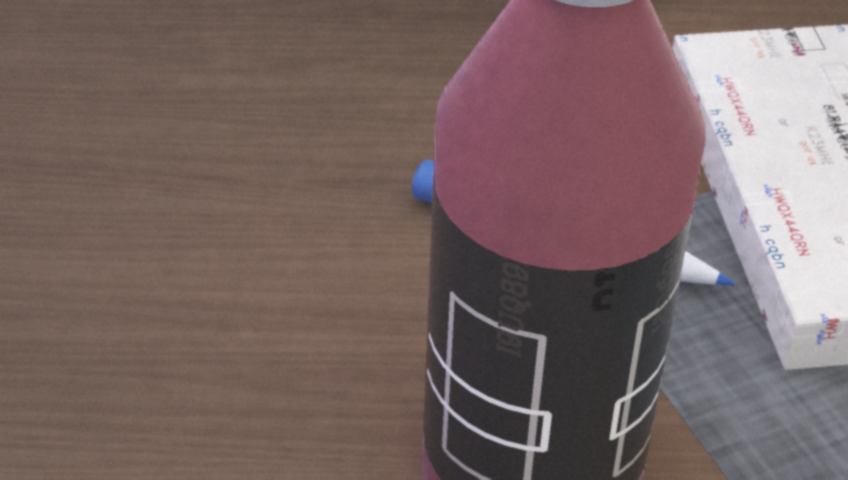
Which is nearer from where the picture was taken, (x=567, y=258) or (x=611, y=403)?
(x=567, y=258)

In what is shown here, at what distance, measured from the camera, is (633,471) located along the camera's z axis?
0.44 meters

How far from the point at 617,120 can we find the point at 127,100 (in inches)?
10.81

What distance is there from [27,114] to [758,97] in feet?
0.83

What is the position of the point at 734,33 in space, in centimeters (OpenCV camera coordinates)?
(11.1, -7.4, 58.5)

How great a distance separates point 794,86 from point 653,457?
16.1cm

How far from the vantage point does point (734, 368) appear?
0.49 metres

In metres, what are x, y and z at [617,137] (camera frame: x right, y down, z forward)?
(0.042, -0.022, 0.353)

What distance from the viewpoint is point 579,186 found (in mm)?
355

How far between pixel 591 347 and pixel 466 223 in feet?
0.14

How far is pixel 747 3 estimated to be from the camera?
63.7 centimetres

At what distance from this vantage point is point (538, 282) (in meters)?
0.37

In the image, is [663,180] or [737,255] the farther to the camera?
[737,255]

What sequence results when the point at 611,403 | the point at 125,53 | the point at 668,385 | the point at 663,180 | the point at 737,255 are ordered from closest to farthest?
the point at 663,180
the point at 611,403
the point at 668,385
the point at 737,255
the point at 125,53

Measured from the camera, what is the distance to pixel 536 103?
35.2cm

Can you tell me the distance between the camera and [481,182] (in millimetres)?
362

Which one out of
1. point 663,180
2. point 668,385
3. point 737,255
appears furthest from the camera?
point 737,255

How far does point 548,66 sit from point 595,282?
53 mm

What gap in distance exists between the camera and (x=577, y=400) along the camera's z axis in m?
0.40

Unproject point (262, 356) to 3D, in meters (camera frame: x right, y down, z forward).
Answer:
(-0.049, 0.035, 0.494)

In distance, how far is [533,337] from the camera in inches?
15.14

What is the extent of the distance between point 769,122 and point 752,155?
1.9cm

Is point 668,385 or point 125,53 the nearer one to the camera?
point 668,385
